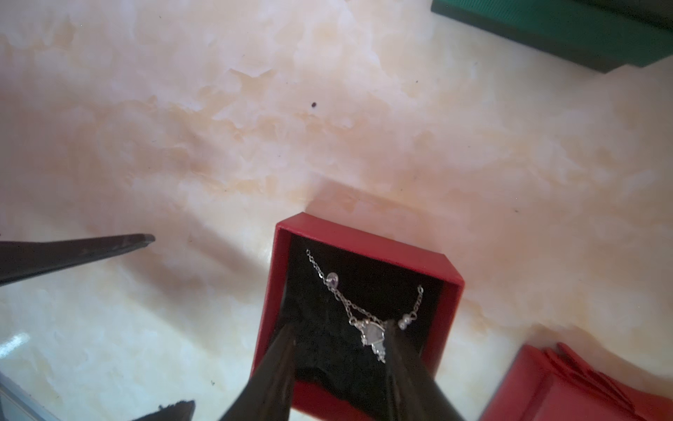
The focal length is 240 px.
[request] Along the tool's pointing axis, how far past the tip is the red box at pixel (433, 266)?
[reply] Close to 0.8 inches.
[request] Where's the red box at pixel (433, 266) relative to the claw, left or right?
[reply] Right!
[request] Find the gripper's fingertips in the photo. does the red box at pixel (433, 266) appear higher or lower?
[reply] In the photo, the red box at pixel (433, 266) appears higher than the gripper's fingertips.
